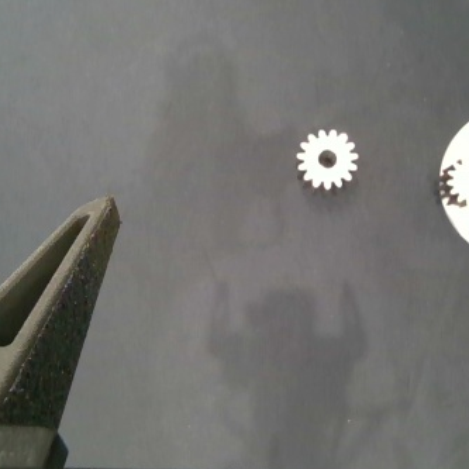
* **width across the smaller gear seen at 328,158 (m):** 0.05
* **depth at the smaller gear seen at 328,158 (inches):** 16
